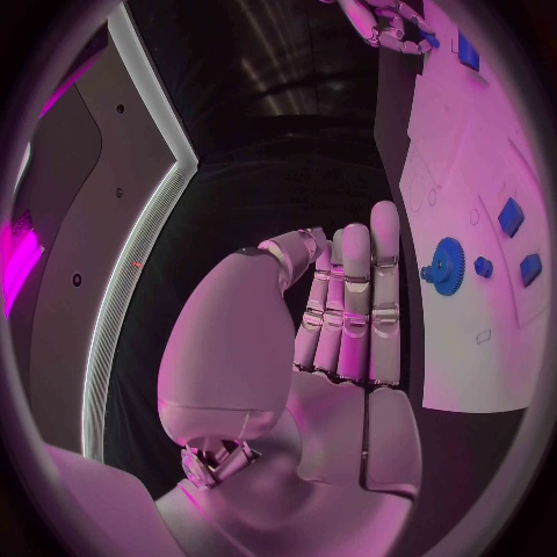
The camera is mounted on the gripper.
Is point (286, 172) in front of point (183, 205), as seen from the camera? yep
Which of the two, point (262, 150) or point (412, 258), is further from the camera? point (262, 150)
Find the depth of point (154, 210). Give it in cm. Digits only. 105.8
